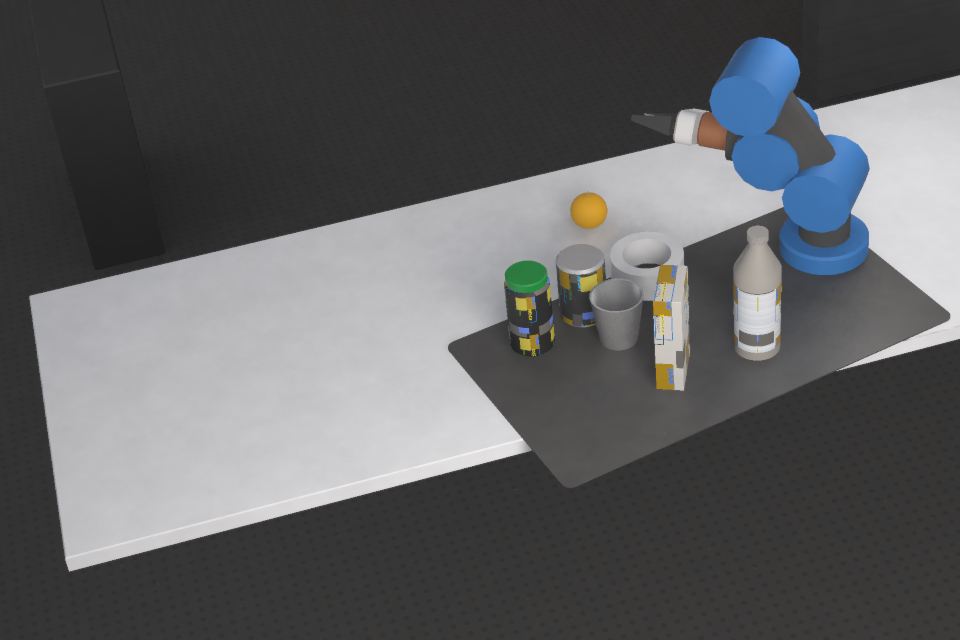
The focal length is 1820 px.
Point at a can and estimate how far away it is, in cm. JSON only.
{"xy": [578, 282], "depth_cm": 271.3}
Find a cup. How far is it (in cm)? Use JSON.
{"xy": [617, 312], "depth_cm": 266.1}
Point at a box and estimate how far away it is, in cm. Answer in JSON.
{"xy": [671, 327], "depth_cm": 256.8}
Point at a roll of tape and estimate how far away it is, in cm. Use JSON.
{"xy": [644, 253], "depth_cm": 287.0}
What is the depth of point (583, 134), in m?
4.395
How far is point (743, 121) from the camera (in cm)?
270.9
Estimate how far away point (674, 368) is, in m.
2.616
